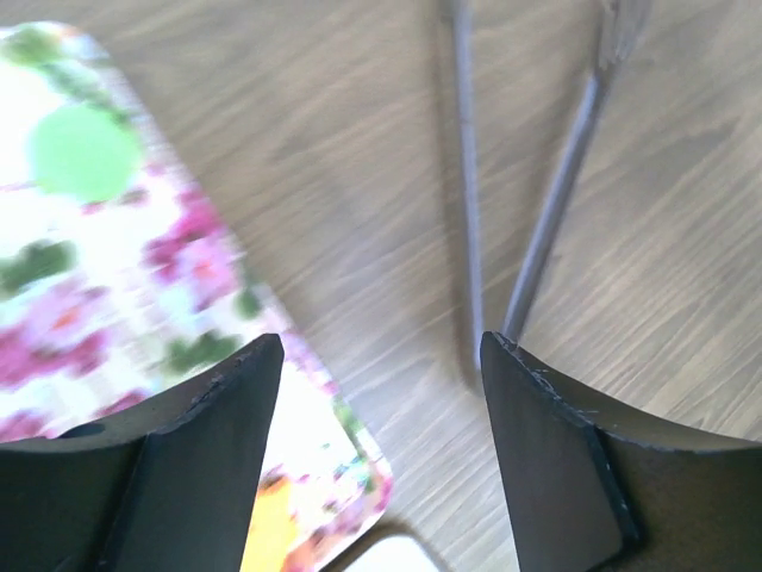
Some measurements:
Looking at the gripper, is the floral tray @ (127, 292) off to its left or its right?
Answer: Left.
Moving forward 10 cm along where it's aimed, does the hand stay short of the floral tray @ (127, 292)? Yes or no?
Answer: No.
